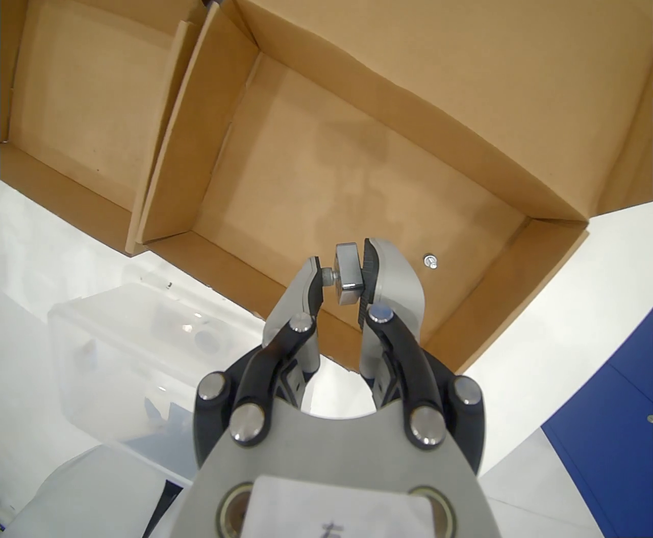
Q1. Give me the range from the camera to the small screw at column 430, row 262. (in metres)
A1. 0.249 metres

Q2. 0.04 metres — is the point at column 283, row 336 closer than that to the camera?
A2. no

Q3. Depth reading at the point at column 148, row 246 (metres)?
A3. 0.225 metres

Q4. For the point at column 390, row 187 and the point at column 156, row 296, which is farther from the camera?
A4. the point at column 156, row 296

